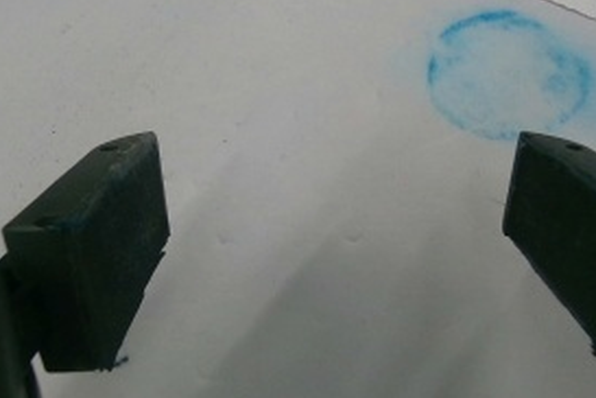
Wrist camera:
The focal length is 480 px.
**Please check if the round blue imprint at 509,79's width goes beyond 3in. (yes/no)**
No.

